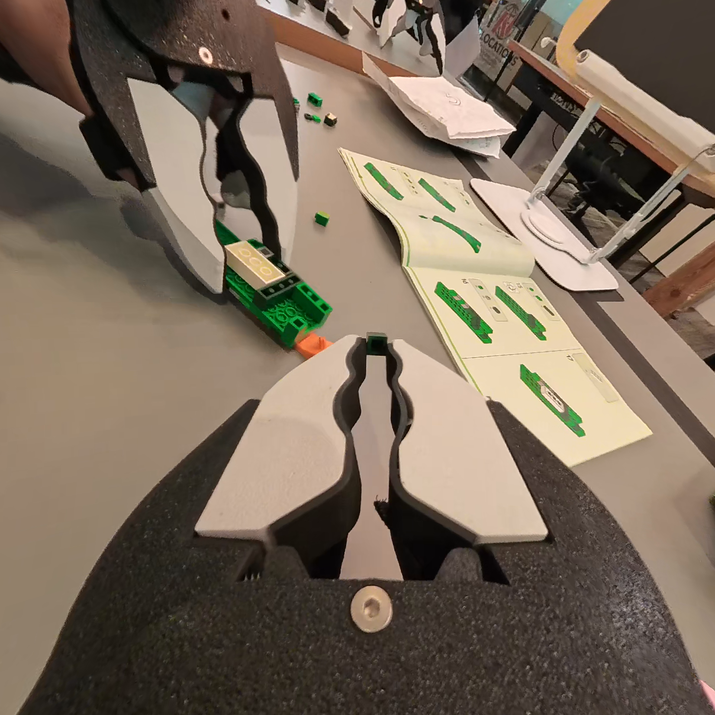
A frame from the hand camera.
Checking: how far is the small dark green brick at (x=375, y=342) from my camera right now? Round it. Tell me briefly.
6 in, roughly.
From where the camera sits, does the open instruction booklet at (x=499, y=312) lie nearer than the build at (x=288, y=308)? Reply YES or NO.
NO.
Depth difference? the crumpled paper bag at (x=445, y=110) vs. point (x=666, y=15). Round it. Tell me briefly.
6 in behind.
